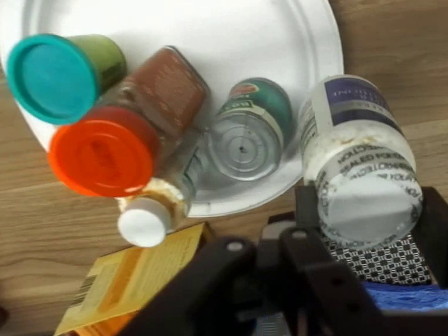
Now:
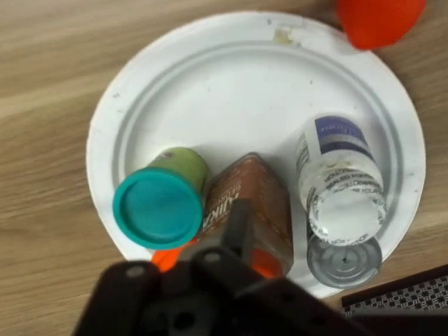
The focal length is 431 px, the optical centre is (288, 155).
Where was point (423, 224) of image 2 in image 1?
hidden
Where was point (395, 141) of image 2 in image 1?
[310, 39]
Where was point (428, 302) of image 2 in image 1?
hidden
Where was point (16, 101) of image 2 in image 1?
out of view
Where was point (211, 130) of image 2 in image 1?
[127, 17]
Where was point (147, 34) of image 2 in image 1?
out of view
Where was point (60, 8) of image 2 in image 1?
out of view
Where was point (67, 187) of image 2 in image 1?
out of view
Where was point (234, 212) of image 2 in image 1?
on the gripper
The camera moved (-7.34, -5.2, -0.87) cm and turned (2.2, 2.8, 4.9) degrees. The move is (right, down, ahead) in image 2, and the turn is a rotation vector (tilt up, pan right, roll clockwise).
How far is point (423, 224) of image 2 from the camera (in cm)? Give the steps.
Same point in image 1: hidden, so can't triangulate
Estimated depth: about 32.7 cm
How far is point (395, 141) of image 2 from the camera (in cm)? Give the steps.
Same point in image 1: (310, 39)
Lens distortion: small
Corrected for the turn = (310, 39) rotated by (-2.2, -2.8, -4.9) degrees = (280, 56)
Parallax in x = 280 - 395 = -115 px
Pixels from centre = 280 - 288 = -8 px
Depth = (focal length * move right - pixels from centre * move ahead) / parallax = (431 * (-7.34) - (-8) * (-0.87)) / (-115) = (-3163.54 - 6.96) / (-115) = -3170.5 / (-115) = 27.6 cm
